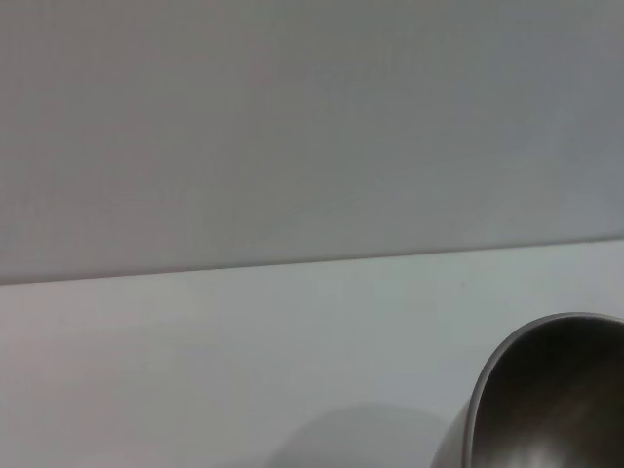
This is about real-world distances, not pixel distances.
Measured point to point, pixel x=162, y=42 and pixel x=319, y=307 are 21.2 centimetres apart.
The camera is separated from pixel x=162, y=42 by 28.6 centimetres.
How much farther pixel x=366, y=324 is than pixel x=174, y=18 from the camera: 14.2 centimetres.
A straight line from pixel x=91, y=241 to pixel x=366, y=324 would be 19.2 centimetres long.
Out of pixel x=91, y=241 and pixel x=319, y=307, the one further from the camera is pixel x=319, y=307.
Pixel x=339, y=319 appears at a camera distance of 41.8 centimetres.
